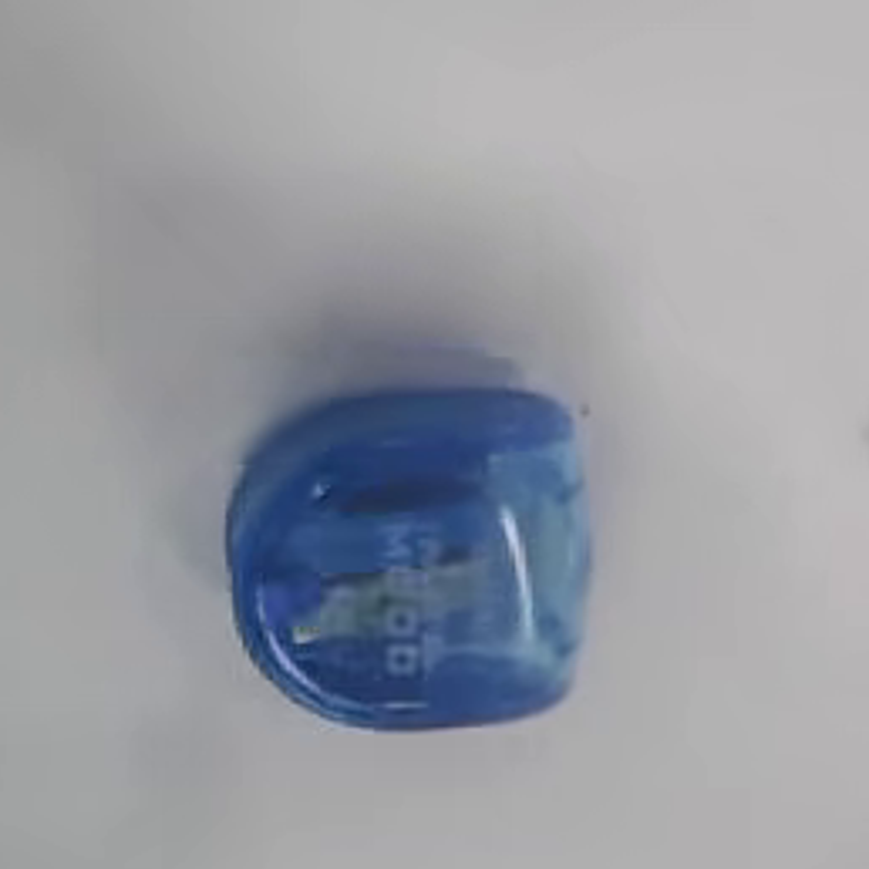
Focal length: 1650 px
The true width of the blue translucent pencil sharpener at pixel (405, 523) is 3.8 cm.
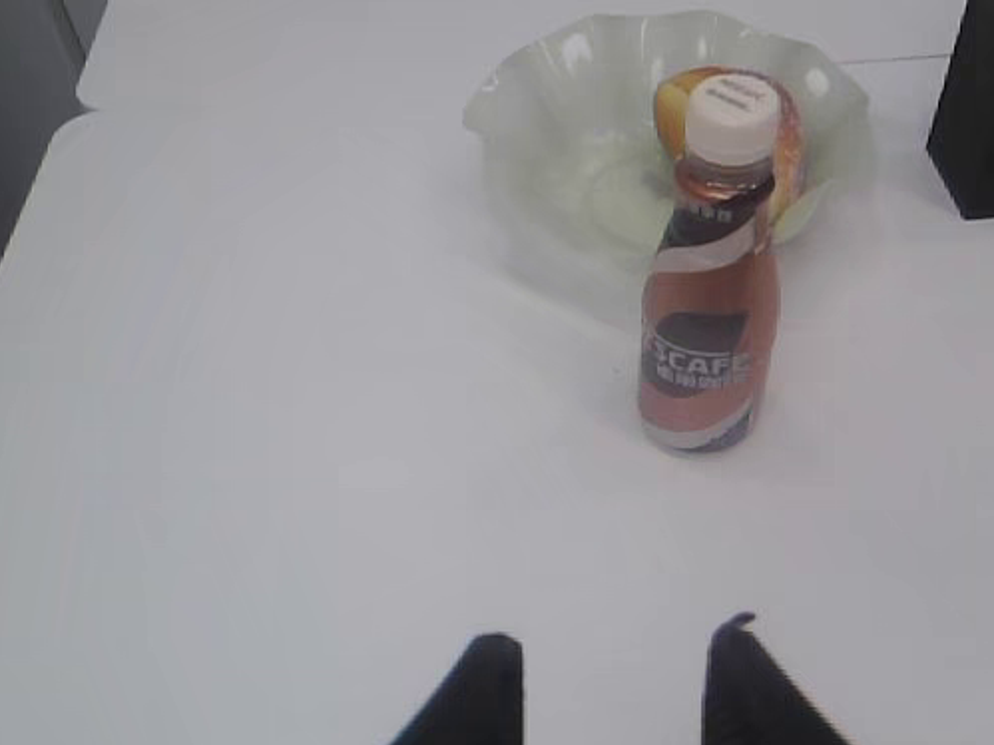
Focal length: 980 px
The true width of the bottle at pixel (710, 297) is 4.8 cm.
